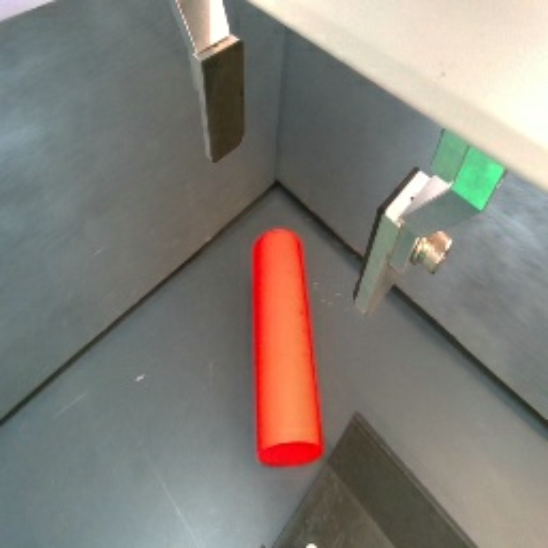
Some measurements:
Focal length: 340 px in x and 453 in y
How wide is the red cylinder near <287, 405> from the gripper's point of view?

4.5 cm.

